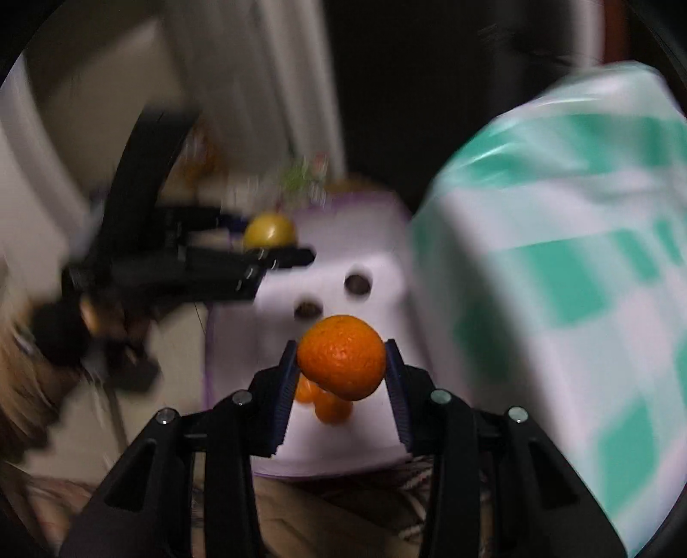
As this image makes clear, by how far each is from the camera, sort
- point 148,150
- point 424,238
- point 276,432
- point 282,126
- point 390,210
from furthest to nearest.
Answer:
1. point 282,126
2. point 390,210
3. point 424,238
4. point 148,150
5. point 276,432

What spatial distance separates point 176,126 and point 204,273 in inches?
3.19

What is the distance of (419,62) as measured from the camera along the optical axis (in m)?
0.436

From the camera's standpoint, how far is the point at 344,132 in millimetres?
856

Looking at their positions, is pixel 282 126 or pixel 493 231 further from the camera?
pixel 282 126

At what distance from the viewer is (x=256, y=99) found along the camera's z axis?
932 millimetres

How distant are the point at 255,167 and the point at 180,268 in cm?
141.1

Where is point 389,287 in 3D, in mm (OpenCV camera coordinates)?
(67, 8, 385)

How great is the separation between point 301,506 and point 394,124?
826 mm

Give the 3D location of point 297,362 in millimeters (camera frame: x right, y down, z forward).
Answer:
(-19, 34, 106)

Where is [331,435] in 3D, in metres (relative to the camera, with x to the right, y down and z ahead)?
(-0.014, 0.180, 0.274)

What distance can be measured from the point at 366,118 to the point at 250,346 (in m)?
0.742

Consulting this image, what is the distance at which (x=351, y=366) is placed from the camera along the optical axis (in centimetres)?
9.5

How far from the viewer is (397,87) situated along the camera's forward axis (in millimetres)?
543

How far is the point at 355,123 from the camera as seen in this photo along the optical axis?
77.3cm

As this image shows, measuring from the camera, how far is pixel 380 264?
411 mm

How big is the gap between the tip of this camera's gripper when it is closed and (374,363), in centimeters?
3.2

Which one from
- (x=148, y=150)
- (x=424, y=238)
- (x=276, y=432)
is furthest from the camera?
(x=424, y=238)

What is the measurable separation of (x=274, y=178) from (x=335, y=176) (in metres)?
0.306

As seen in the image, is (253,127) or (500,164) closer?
(500,164)

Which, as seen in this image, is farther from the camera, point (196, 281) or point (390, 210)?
point (390, 210)

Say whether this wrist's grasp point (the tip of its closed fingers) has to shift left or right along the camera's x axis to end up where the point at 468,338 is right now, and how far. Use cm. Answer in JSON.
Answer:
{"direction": "right", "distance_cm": 8.7}

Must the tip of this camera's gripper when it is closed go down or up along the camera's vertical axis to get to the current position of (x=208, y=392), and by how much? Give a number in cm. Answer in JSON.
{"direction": "down", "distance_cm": 6.8}

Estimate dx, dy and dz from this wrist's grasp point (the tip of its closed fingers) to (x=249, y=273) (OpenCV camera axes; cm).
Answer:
(-5.8, -4.2, 2.4)

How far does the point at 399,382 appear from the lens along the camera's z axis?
3.43 inches

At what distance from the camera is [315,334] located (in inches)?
4.01
